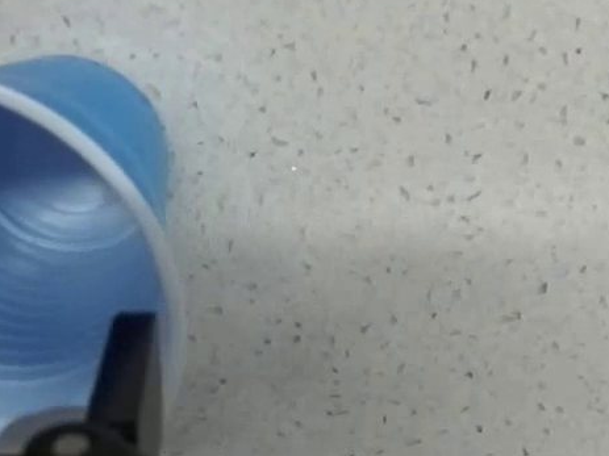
The spot at pixel (393, 426) is at a depth of 307 millimetres.
Along the camera's viewing axis, the spot at pixel (529, 309) is 294 millimetres out.
Measured point to point, the spot at pixel (124, 84) and the spot at pixel (529, 309) are 137 millimetres apart.
From the lens, the spot at pixel (566, 371) is about 301 millimetres away.
The distance from the camera to the spot at pixel (124, 84) comes out to 265 millimetres.
The spot at pixel (84, 74) and the spot at pixel (588, 66) sit about 137 millimetres from each other.
The spot at pixel (84, 74) is at a depth of 245 millimetres.
